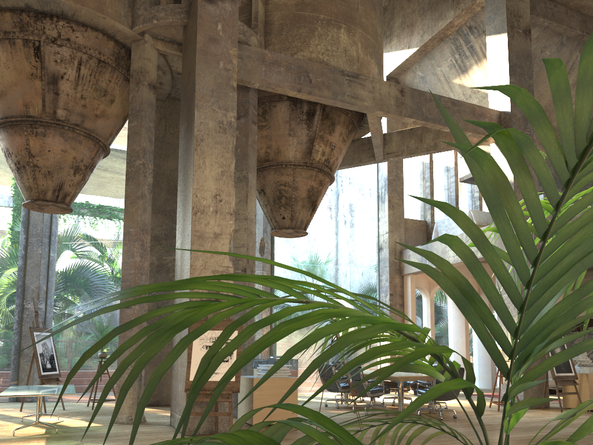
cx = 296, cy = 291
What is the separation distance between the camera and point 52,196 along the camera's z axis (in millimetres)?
8849

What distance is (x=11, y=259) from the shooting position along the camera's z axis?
3699 centimetres

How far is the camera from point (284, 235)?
11235 mm

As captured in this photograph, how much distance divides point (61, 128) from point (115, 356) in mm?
9342

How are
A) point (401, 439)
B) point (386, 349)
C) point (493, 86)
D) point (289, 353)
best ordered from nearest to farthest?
point (493, 86), point (289, 353), point (386, 349), point (401, 439)

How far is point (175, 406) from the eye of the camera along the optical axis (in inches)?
295

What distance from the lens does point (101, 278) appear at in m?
39.7

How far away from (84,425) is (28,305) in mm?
4670

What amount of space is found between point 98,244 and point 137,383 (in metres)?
41.1

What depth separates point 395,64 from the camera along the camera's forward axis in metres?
14.9

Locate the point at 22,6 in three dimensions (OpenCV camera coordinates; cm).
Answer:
(-418, -435, 778)

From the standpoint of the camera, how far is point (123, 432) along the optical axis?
7062 mm

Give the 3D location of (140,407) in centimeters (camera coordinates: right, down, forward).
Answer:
(-13, 10, 44)

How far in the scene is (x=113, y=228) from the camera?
2234 inches

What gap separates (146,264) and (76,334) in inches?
1394

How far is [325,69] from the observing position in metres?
9.34

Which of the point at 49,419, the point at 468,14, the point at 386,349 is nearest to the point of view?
the point at 386,349

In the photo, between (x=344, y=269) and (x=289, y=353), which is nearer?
(x=289, y=353)

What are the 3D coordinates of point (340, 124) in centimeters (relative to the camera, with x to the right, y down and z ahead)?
(91, -343, 1046)

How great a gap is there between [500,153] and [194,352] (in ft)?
26.9

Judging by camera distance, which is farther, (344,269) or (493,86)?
(344,269)

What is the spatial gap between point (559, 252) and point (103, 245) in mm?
52012

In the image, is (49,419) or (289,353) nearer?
(289,353)
